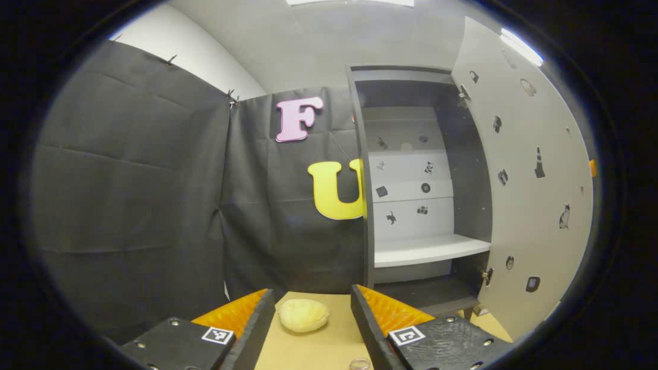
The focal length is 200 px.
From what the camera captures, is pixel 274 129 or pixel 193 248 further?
pixel 274 129

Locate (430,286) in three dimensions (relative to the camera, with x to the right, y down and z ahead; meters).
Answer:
(0.402, 0.433, 0.564)

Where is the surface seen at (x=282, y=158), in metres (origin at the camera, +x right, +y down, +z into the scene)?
(-0.251, -0.164, 1.007)

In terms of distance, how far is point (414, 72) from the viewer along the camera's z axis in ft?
1.615

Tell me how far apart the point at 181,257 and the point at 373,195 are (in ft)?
3.055

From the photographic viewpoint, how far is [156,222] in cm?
54.8

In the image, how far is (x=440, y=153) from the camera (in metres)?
0.717

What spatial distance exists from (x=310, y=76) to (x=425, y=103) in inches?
86.91

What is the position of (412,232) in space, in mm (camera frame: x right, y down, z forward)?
(336, 209, 693)

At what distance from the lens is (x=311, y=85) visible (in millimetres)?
2540

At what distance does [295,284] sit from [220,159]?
3.069 feet

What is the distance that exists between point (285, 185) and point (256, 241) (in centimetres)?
38.6

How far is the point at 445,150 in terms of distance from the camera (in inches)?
27.99

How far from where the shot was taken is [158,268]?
19.09 inches

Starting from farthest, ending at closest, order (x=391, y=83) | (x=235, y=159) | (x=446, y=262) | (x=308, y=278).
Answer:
1. (x=235, y=159)
2. (x=308, y=278)
3. (x=446, y=262)
4. (x=391, y=83)

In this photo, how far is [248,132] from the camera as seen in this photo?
107.3 cm

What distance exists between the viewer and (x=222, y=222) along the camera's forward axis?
0.965 meters

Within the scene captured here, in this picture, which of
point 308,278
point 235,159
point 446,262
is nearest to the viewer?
point 446,262

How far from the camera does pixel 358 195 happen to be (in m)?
0.910

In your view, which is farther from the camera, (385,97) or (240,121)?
(240,121)

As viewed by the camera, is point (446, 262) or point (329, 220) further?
point (329, 220)

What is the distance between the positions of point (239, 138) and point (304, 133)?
0.417 m

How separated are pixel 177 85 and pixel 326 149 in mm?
985
